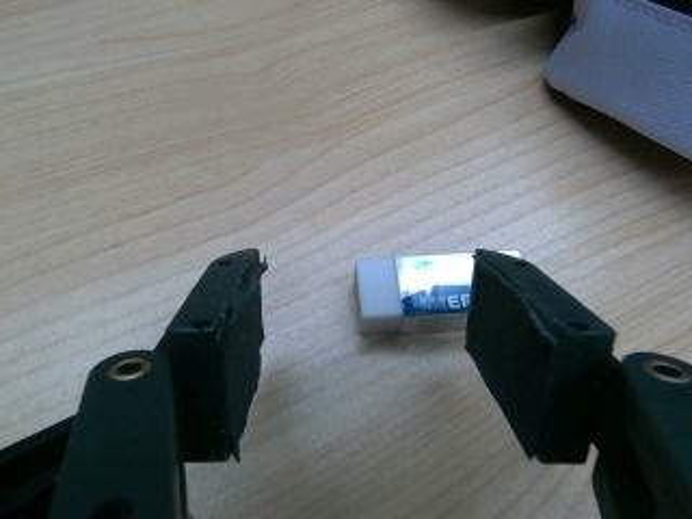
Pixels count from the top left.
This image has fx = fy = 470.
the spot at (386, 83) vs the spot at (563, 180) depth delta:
2.4cm.
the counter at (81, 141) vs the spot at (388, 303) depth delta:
4.2cm.
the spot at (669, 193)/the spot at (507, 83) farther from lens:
The spot at (507, 83).
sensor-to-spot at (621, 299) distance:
13.2cm.
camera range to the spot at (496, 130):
16.7cm.
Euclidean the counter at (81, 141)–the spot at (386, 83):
11.2cm.
